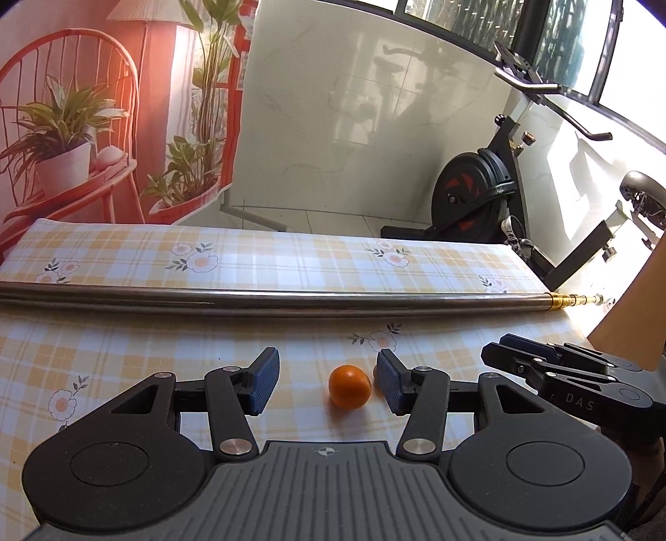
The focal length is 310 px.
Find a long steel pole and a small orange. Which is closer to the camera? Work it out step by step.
Long steel pole: pixel (291, 302), depth ~ 30.4 cm
Small orange: pixel (350, 386), depth ~ 24.0 cm
Depths: 24.0 < 30.4
Answer: small orange
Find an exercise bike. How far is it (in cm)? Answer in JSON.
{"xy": [479, 196], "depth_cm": 108.6}
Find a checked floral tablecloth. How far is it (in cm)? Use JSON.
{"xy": [167, 341], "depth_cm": 26.1}
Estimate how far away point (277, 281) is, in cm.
35.9
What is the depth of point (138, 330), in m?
0.260
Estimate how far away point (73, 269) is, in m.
0.290
